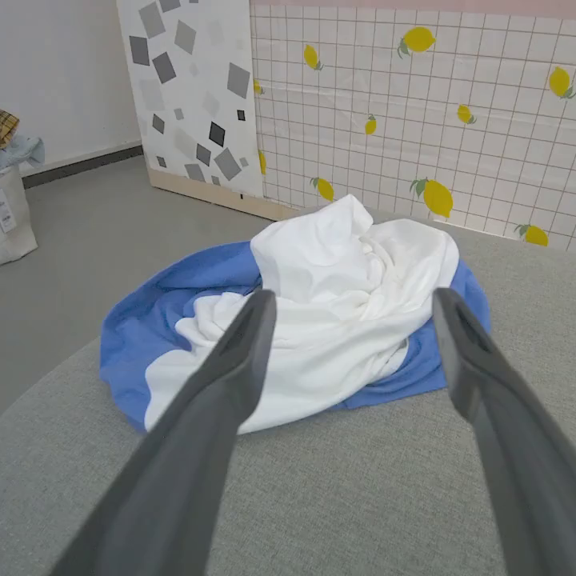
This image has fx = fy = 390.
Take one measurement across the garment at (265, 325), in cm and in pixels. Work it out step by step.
Actual size ≈ 30.1 cm
Edges: (100, 368), (471, 272)
Size in the image = √((471 - 100)² + (368 - 272)²) = 383 px
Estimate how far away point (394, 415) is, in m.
0.256
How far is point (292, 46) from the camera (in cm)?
98.8
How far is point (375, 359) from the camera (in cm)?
26.6
